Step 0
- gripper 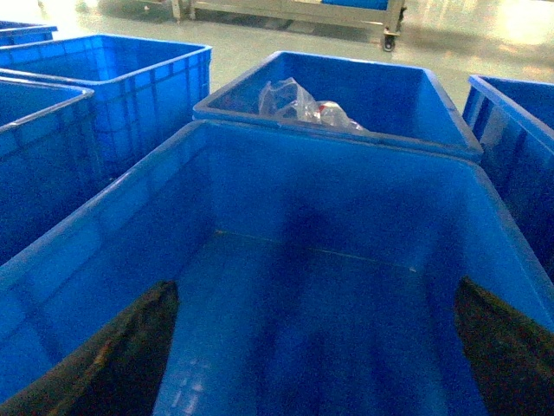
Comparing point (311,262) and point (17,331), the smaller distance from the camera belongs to point (17,331).
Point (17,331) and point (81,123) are 35.0 centimetres apart.
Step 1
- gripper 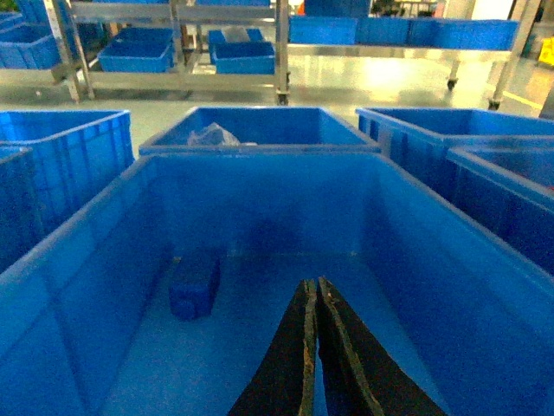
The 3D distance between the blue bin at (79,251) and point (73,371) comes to 8.6 centimetres.
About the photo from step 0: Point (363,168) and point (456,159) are 9.9 centimetres apart.
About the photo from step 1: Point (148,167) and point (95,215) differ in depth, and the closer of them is point (95,215).
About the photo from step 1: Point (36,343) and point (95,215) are 11.1 centimetres apart.
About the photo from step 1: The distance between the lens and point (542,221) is 34.0 centimetres.
